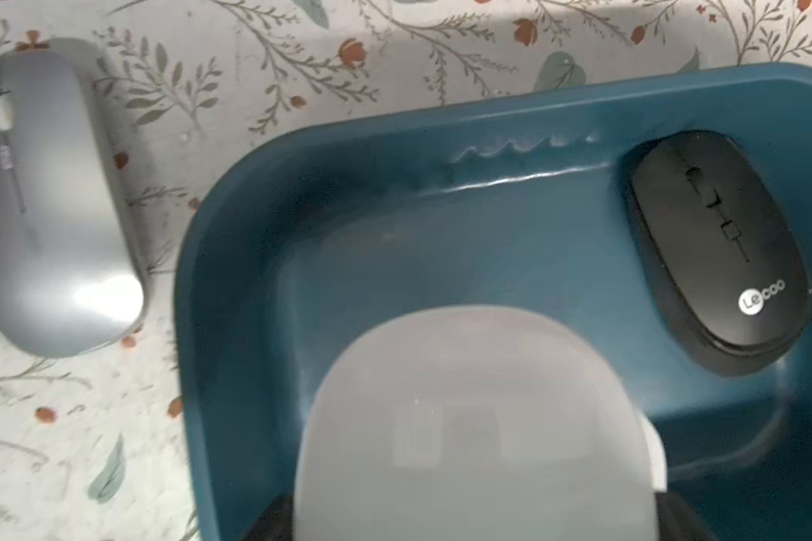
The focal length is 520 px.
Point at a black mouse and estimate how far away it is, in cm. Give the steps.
Pixel: (718, 249)
Edge pixels: (645, 280), (787, 223)
Span in pixels = √((787 - 645)² + (280 - 223)²) = 153 px
Actual span ≈ 6.0 cm
Distance from the camera = focal length · actual span / span in pixels = 520 · 6.0 / 153 = 20.4 cm
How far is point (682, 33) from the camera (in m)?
0.24
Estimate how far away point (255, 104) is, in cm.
22.1
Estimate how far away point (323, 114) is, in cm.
22.4
